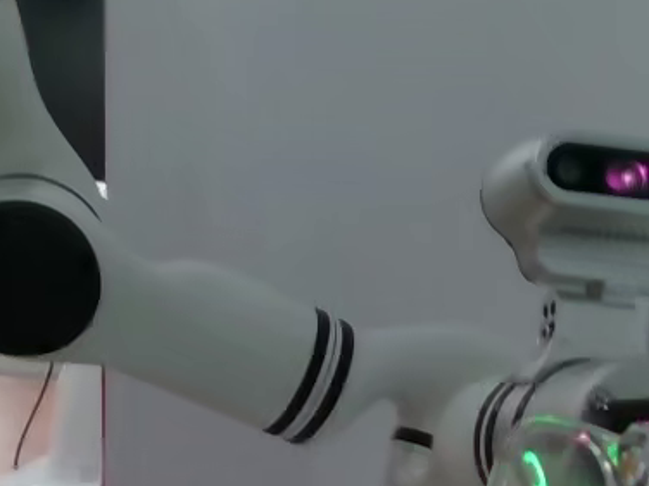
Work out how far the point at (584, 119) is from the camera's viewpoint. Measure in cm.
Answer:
68.1 cm
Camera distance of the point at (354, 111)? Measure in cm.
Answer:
69.7 cm
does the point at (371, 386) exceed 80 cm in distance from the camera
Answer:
No
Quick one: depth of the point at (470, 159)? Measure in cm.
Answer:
69.2 cm
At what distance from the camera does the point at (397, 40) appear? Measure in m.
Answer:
0.688 m
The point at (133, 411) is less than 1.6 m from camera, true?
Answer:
Yes
